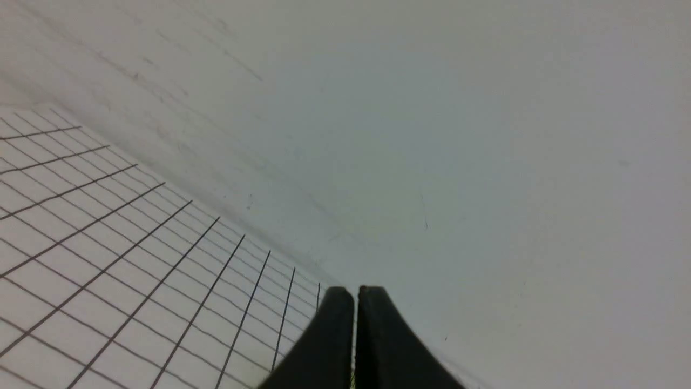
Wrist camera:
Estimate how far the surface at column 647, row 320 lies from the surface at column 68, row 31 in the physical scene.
103.8 cm
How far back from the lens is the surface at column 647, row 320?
84.4 cm
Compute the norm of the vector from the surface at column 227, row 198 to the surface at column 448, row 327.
43.7 cm
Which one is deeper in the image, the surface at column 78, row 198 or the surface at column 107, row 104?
The surface at column 107, row 104
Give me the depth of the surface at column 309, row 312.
68.0 cm
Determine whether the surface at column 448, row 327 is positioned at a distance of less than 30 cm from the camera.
No
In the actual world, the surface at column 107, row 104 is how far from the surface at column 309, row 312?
44.0 cm
